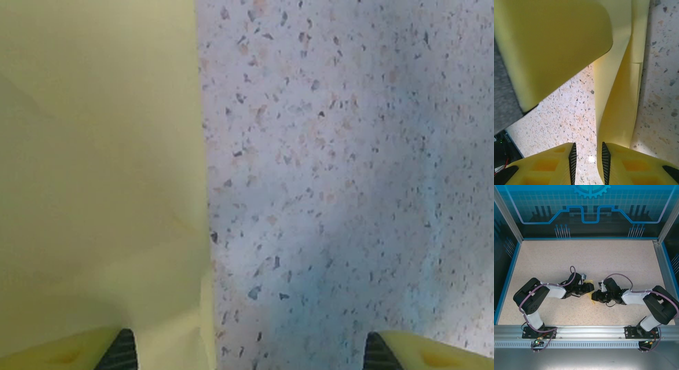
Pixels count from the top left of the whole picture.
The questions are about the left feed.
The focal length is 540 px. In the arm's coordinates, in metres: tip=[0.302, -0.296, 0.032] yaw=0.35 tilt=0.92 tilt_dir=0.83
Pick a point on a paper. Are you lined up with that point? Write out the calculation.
Paper: at (8, 105)
Where the gripper would land if lowered straight down: (170, 323)
Error right in the image ≈ -0.032 m
Error up in the image ≈ 0.044 m
Image right, in the arm's axes = (cos(yaw), sin(yaw)) = (cos(0.35), sin(0.35)) = (0.939, 0.343)
Image up, in the arm's axes = (-sin(yaw), cos(yaw)) = (-0.343, 0.939)
Move = error right × image right + error up × image up = -0.032 × (0.939, 0.343) + 0.044 × (-0.343, 0.939) = (-0.045, 0.030) m
New position = tip + move = (0.302, -0.296) + (-0.045, 0.030) = (0.257, -0.266) m
Length of the move = √((-0.045)² + 0.030²) = 0.054 m
Lined up (within 0.02 m)? 0.054 ≥ 0.02, so no
